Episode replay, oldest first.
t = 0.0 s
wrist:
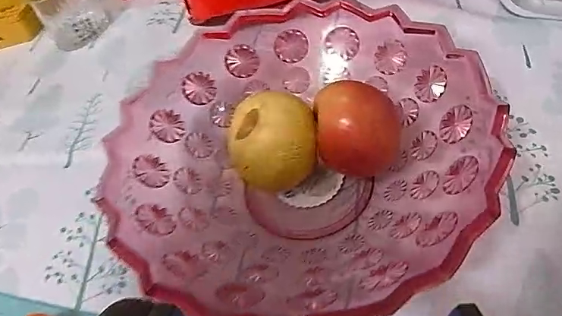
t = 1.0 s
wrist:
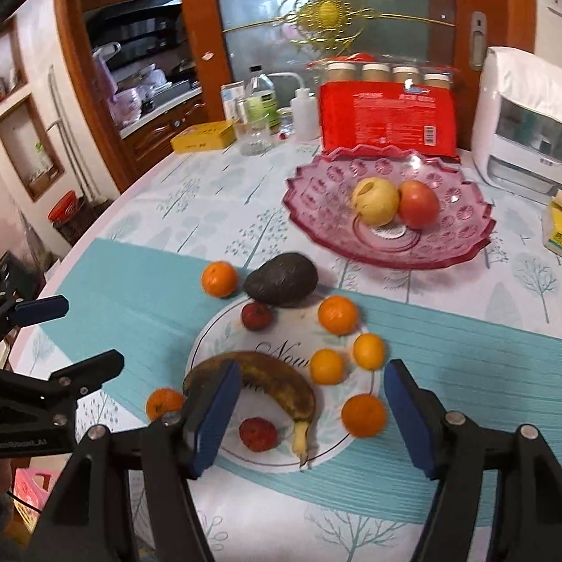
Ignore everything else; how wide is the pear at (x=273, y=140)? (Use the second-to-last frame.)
61 millimeters.
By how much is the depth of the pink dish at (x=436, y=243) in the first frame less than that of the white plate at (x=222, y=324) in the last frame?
47 millimeters.
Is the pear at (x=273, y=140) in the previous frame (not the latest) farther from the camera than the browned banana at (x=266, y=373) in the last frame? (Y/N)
Y.
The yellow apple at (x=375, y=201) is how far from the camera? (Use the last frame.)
325 millimeters.
